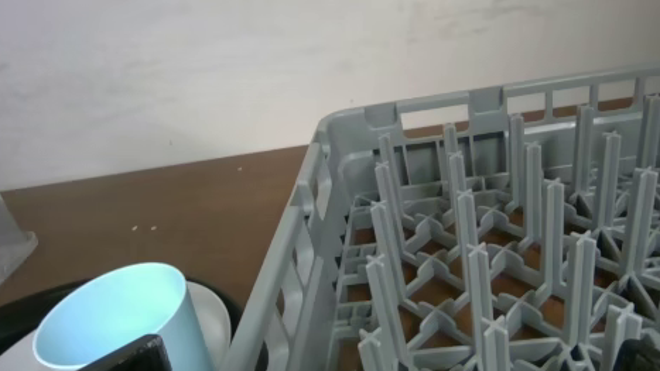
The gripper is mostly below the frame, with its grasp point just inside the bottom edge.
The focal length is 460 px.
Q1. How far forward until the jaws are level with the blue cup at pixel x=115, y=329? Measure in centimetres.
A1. 14.6 cm

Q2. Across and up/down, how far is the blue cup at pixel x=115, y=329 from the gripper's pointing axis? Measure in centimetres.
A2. left 16.6 cm; down 12.1 cm

